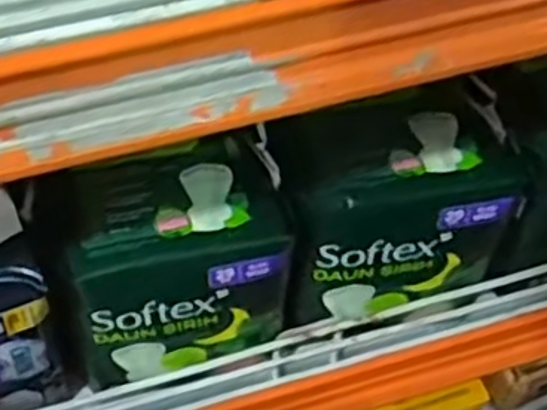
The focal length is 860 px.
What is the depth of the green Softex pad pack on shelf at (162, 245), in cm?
40.1
